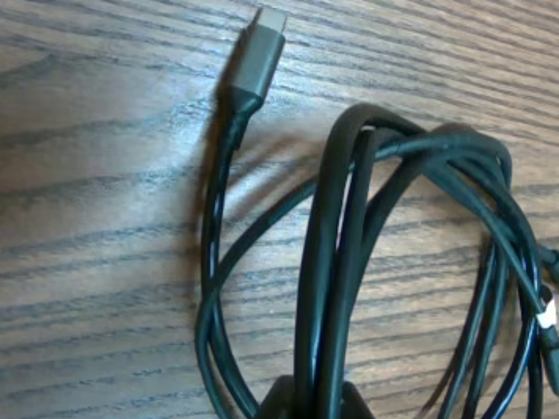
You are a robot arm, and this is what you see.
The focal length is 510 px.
- Determine whether the point at column 435, row 281 or the point at column 77, row 211 is closer to the camera.
= point at column 77, row 211
- Quick one: depth of the point at column 322, row 68 in meters? Leave out the unit.
= 0.156
- How far is the point at column 478, row 88 beyond the point at column 212, row 195 as seen from the camera in meters? Leave out the unit.
= 0.030
- Could you estimate how far the point at column 421, row 38 is from the camera in meters? Leave out the unit.
= 0.166
- depth of the point at column 203, row 415
Answer in meters. Leave out the unit.
= 0.153
- Report the point-to-point distance between the point at column 212, row 195 and the point at column 421, row 38. Answer in meters. Leave out the unit.
= 0.086
- Not the pixel distance, the real one: how far is the point at column 203, row 415 from the point at column 77, row 211 in meters? Leave out the unit.
= 0.070
